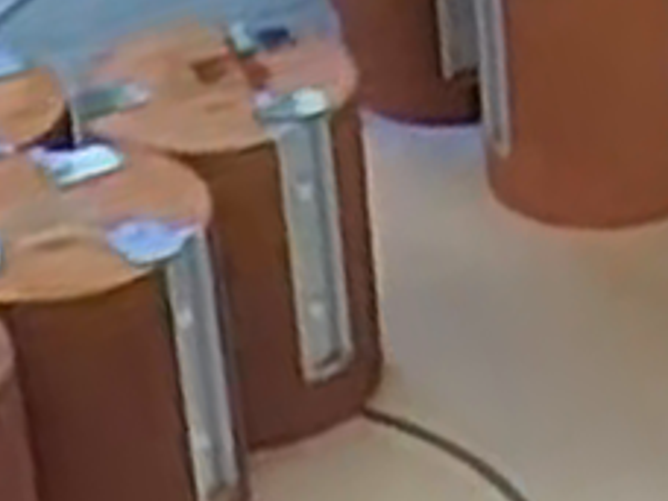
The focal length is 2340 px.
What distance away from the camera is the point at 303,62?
0.671 metres

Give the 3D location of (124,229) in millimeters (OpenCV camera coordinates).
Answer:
(-53, -5, 602)

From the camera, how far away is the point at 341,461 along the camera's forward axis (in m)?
0.663

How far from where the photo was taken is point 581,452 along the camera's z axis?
67.0 centimetres

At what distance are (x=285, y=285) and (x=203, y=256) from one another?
0.188 feet

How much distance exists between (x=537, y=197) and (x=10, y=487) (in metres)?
0.255

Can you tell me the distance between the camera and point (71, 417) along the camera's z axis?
582mm

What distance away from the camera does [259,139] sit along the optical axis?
0.633 meters

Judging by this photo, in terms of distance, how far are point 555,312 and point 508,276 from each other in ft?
0.072

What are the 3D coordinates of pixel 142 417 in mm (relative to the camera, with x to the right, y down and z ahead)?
(-48, 42, 595)

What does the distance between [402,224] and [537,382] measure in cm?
8.6

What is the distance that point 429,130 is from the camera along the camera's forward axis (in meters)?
0.818

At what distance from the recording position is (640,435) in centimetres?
68.4

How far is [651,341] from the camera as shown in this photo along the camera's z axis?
720 millimetres

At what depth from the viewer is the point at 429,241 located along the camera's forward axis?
75.7cm

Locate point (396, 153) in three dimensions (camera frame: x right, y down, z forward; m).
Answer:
(0.022, -0.033, 0.807)
